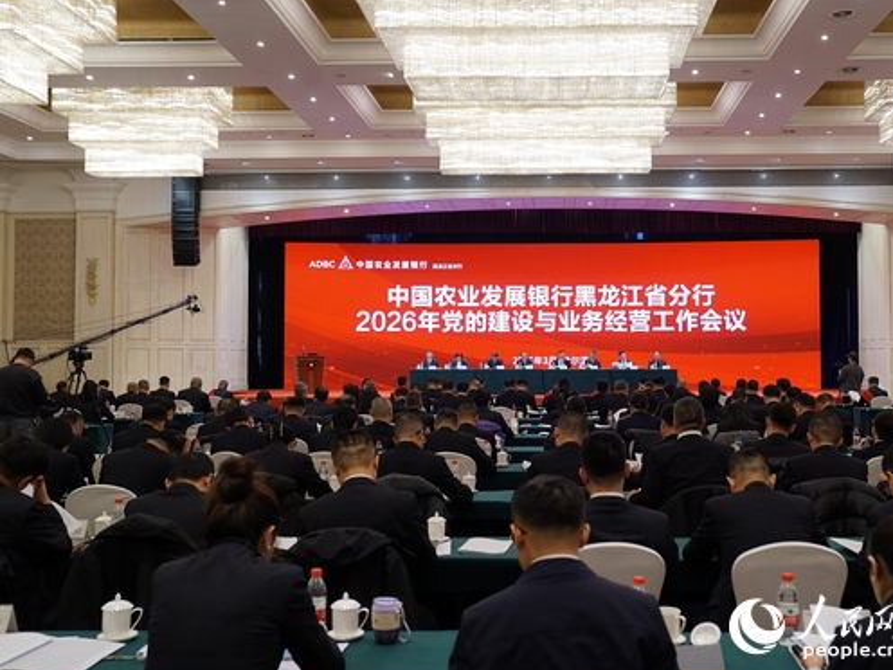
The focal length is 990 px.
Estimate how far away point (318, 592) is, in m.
2.810
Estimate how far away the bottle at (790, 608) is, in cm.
299.4
